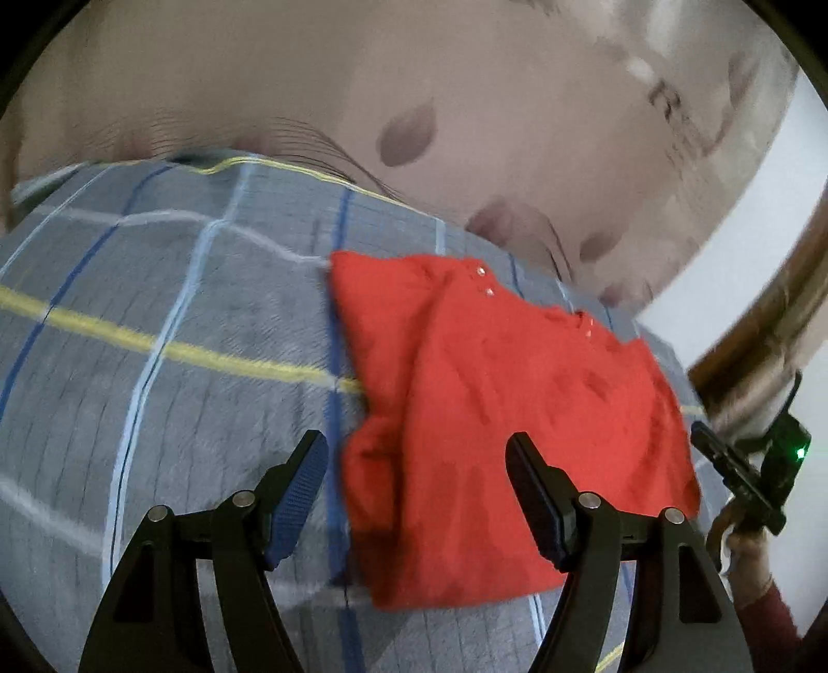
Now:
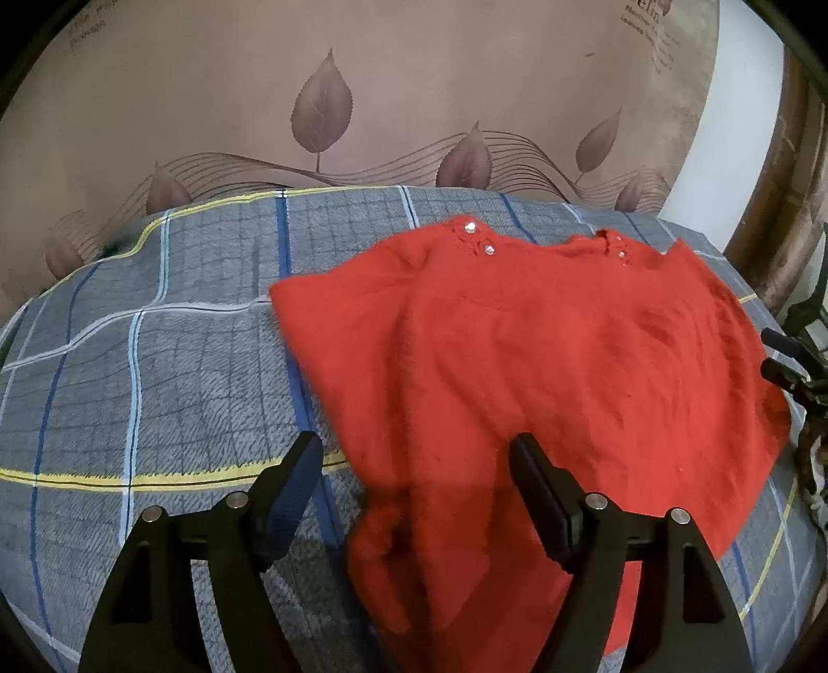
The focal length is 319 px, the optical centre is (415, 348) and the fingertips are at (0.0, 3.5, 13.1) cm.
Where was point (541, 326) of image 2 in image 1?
[516, 359]
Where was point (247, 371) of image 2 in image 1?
[296, 302]
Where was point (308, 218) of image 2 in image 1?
[364, 214]
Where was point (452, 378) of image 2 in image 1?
[448, 368]
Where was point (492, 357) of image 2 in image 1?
[479, 366]
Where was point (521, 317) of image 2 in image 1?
[504, 347]
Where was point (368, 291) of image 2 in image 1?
[398, 285]
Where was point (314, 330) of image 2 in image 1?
[357, 295]
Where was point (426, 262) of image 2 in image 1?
[443, 282]
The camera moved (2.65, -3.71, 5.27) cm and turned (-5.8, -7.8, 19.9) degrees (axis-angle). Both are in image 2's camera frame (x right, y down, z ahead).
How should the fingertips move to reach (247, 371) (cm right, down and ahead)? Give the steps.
Match in image 1: (296, 302)
Lens distortion: too large to triangulate
Depth by eye ~ 14.4 cm
Right of the camera ~ -8.4 cm
Down from the camera ~ 1.1 cm
Offset = (right, down, depth) - fingertips = (-8.4, 1.1, 14.4) - (0.0, 3.5, 13.1) = (-8.4, -2.4, 1.3) cm
Between the fingers? no
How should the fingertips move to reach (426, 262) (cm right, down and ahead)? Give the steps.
Match in image 1: (443, 282)
Lens distortion: small
Corrected for the turn = (443, 282) rotated by (5.8, 7.8, -19.9) degrees = (457, 233)
Disparity in x = 457 - 426 = 31 px
Pixels from centre = 457 - 415 = 42 px
Depth = (focal length * move right - pixels from centre * move ahead) / disparity = (319 * 2.65 - 42 * 5.27) / 31 = (845.35 - 221.34) / 31 = 624.01 / 31 = 20.1 cm
Right of the camera ~ 0.8 cm
Down from the camera ~ -5.6 cm
Offset = (right, down, depth) - fingertips = (0.8, -5.6, 20.1) - (0.0, 3.5, 13.1) = (0.8, -9.1, 7.0) cm
Between the fingers? no
